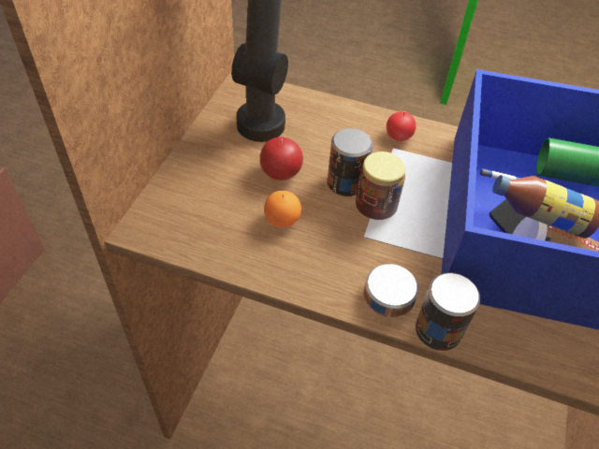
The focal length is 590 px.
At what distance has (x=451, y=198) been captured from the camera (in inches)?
42.03

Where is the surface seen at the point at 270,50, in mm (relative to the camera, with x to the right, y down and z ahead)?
(-52, -315, 1064)

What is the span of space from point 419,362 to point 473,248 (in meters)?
1.128

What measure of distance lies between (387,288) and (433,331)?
103mm

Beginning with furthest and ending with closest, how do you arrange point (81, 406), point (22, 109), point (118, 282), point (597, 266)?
point (22, 109)
point (81, 406)
point (118, 282)
point (597, 266)

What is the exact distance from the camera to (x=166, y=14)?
0.992 m

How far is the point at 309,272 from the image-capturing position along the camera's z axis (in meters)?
0.992

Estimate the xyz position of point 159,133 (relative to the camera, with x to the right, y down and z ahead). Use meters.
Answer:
(-0.260, -0.170, 1.094)

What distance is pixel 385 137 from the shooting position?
3.992ft

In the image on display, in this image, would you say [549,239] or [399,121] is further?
[399,121]

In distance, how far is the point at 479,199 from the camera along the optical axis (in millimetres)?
1111

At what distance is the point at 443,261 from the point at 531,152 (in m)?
0.359

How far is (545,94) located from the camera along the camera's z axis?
108.7 cm

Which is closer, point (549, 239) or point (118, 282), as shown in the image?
point (549, 239)

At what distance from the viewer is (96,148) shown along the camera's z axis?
35.81 inches

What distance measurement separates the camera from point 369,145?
1038mm

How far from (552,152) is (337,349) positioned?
107.1 centimetres
